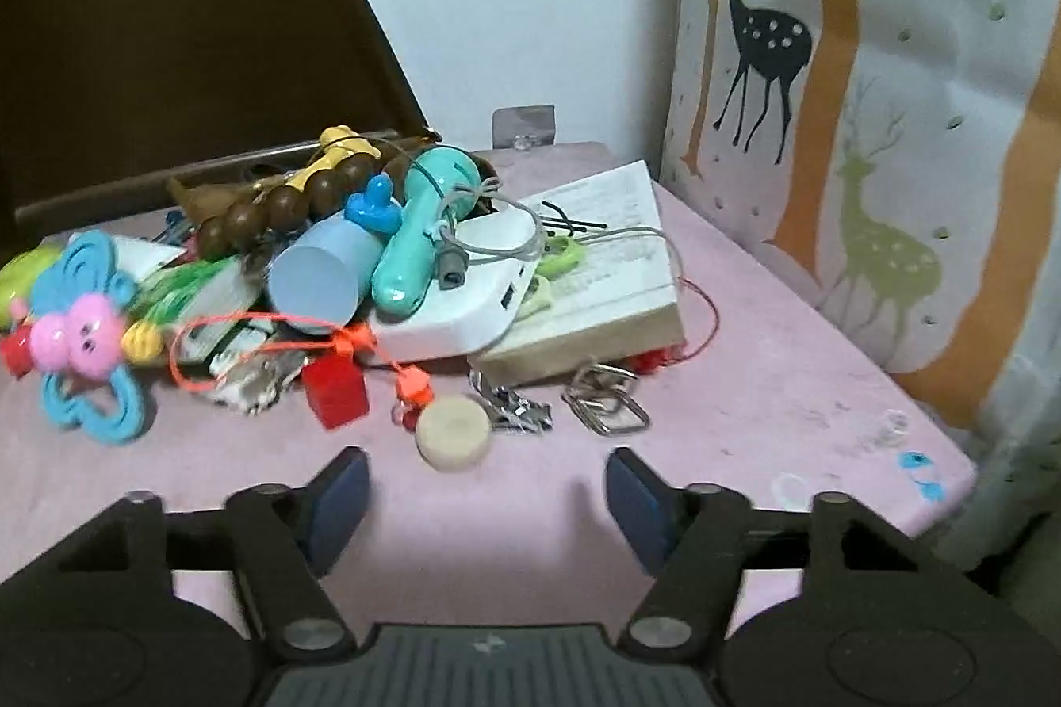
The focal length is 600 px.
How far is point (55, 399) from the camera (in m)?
0.204
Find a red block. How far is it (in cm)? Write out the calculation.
Position in the image: (331, 380)
Endpoints: (323, 356), (348, 421)
Size in the image = √((348 − 323)² + (421 − 356)²) = 70 px
Real size ≈ 2.7 cm
Distance from the camera = focal length × real size ÷ size in the image = 600 × 2.7 ÷ 70 = 23.1 cm
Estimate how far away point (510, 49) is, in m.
0.433
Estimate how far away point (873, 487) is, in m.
0.188
